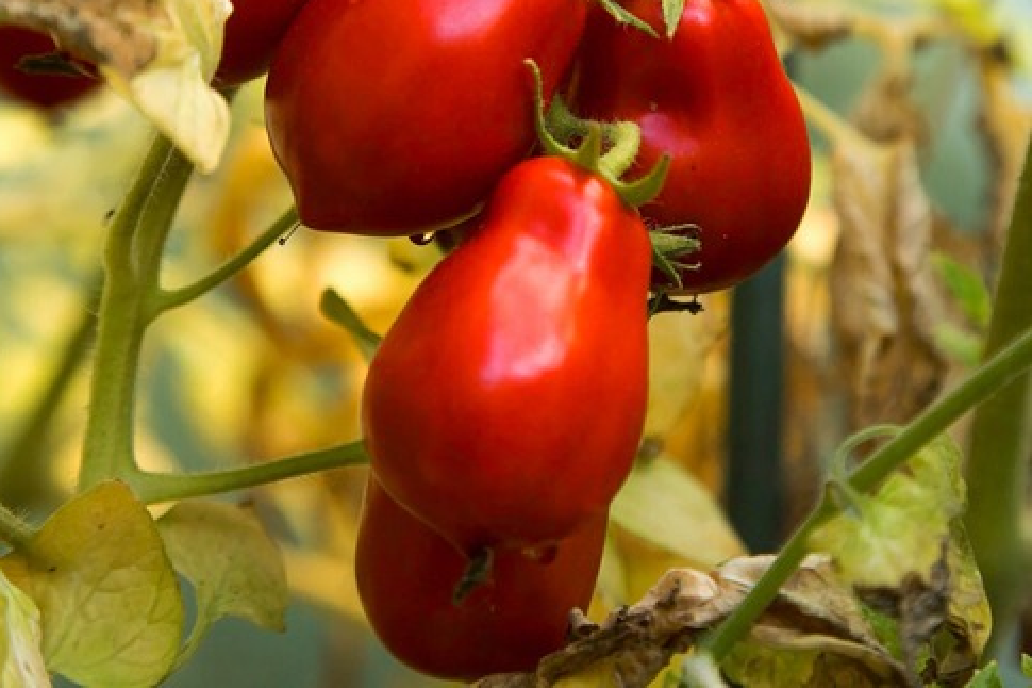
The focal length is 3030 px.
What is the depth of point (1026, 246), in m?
0.67
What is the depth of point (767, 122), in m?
0.57
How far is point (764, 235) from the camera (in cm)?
56.9
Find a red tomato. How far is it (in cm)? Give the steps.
Position in the image: (520, 365)
Opposite edges: (456, 544), (588, 173)
Span in the image = sqrt((588 - 456)^2 + (544 - 173)^2) = 394 px
Physical span: about 6.9 cm
Distance from the camera = focal length * physical span / span in the image = 3030 * 6.9 / 394 = 53.1 cm
